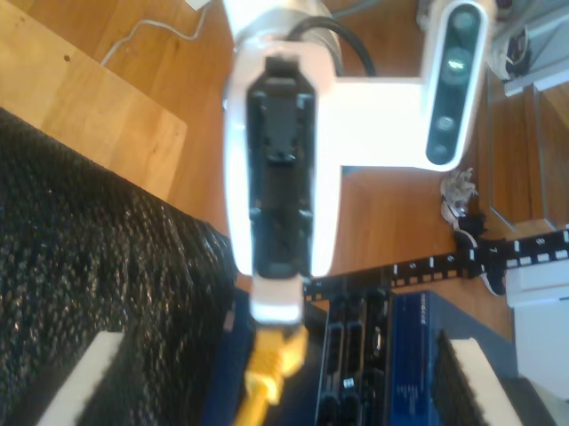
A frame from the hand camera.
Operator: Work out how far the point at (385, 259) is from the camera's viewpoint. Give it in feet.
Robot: 7.8 ft
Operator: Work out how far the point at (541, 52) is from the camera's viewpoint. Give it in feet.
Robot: 11.7 ft
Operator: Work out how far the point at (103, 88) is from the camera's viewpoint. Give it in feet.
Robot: 2.2 ft
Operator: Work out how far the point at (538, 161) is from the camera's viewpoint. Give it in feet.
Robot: 10.0 ft
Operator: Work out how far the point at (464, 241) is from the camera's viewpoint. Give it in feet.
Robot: 9.5 ft
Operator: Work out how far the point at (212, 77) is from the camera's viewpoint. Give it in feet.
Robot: 6.4 ft
